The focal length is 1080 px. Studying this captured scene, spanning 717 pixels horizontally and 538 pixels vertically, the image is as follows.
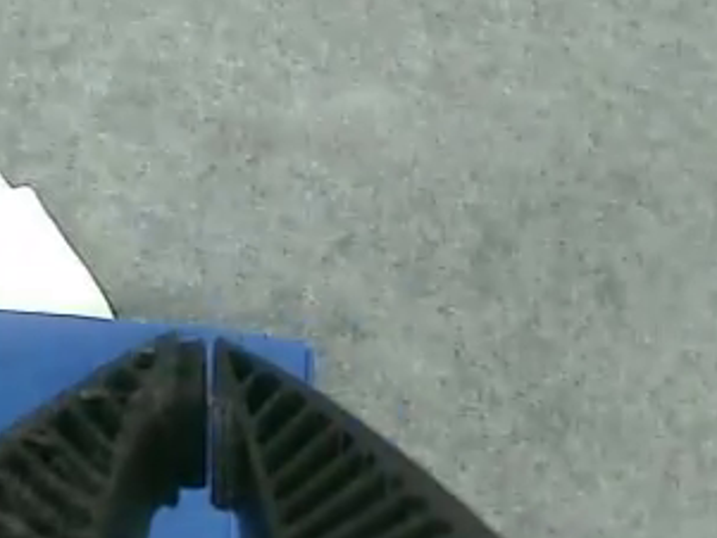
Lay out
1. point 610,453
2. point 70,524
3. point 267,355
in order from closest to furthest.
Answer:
point 70,524, point 267,355, point 610,453

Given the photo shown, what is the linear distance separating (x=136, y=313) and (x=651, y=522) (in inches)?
7.37

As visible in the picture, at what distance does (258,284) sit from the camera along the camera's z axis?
0.354 metres

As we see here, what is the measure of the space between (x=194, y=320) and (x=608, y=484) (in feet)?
0.497

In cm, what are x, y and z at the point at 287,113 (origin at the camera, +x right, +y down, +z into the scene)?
(-2.5, -5.4, 37.2)

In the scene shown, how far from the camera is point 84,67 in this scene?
352mm

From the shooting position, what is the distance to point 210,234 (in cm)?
35.2

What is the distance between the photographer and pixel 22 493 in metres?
0.099

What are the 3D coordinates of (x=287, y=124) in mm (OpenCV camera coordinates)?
(-25, -50, 371)

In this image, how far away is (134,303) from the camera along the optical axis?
33.8 centimetres

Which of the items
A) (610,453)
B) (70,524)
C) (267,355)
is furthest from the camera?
(610,453)

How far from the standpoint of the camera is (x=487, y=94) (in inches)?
15.74

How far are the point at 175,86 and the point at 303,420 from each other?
263 mm

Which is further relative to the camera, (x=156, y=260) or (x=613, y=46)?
(x=613, y=46)

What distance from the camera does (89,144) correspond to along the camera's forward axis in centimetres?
34.6

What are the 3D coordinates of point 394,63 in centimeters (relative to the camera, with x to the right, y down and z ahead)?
(1.3, -7.5, 39.0)

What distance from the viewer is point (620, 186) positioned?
0.409 metres

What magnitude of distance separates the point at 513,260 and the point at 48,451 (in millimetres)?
294

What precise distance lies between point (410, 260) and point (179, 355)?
248mm

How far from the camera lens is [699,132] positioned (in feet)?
1.398

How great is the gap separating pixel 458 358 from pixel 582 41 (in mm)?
137

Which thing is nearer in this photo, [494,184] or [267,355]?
[267,355]

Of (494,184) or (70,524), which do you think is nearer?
(70,524)
